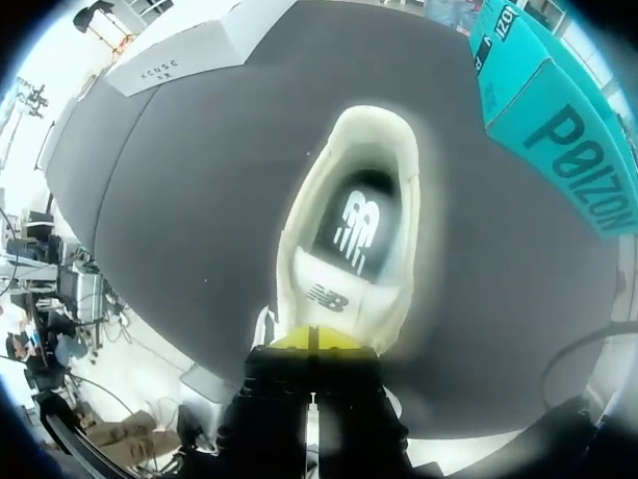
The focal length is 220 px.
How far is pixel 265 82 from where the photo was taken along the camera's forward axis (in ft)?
0.778

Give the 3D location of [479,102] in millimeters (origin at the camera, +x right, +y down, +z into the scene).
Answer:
(226, -195, 202)

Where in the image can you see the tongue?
(330, 297)

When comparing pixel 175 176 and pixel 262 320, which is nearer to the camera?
pixel 262 320

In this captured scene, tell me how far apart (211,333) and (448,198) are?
0.296m

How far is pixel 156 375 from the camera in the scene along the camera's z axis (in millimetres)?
1002

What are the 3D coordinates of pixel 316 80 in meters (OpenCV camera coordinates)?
(-0.002, -0.203, 0.228)

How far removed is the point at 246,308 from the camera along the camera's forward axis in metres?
0.210

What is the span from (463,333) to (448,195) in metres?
0.148

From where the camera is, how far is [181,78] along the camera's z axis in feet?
0.878

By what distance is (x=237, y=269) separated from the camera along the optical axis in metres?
0.215

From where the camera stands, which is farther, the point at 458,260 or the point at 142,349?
the point at 142,349

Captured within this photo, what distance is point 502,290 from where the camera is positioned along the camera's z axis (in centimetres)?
17.9

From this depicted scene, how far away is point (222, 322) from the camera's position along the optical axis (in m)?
0.212

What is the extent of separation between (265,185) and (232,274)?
0.098 metres

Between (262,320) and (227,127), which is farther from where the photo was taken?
(227,127)

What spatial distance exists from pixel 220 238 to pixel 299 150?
127 mm

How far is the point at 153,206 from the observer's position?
239 mm
